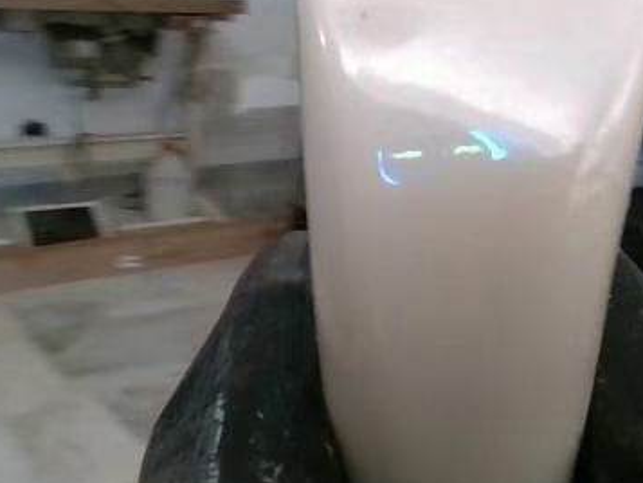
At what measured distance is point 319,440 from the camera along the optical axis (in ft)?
0.19

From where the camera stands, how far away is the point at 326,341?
0.06 meters

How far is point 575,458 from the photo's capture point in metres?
0.06

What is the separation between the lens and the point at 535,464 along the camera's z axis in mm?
57
